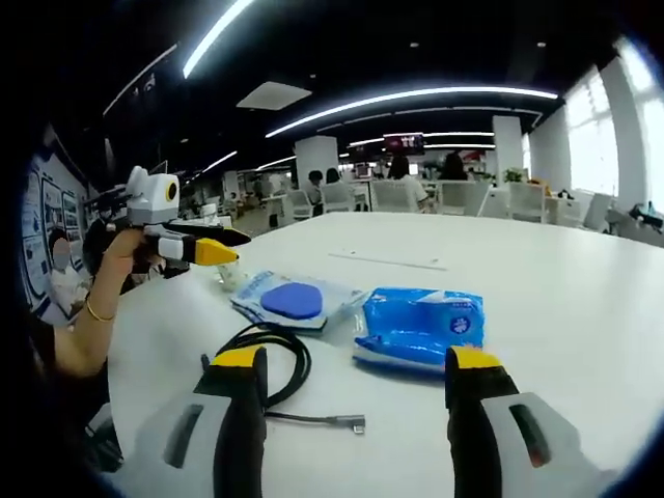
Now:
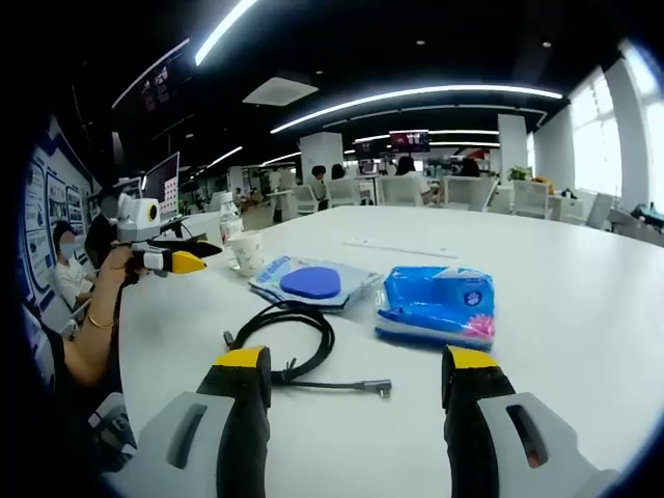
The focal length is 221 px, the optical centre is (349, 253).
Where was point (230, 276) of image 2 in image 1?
[214, 291]
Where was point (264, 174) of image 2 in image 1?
[259, 179]
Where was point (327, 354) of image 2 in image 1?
[302, 382]
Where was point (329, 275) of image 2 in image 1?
[311, 293]
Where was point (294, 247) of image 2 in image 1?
[278, 260]
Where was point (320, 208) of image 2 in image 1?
[314, 212]
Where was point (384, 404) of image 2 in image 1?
[358, 440]
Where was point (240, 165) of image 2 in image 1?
[235, 170]
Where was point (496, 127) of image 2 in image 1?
[491, 128]
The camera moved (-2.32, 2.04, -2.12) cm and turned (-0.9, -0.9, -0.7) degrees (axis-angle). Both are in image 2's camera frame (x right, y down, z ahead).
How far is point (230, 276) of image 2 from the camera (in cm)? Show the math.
Same point in image 1: (214, 291)
Lens distortion: too large to triangulate
Depth by eye ≈ 43.7 cm
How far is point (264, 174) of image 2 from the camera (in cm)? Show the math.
Same point in image 1: (259, 179)
Lens distortion: too large to triangulate
Depth by eye ≈ 552.7 cm
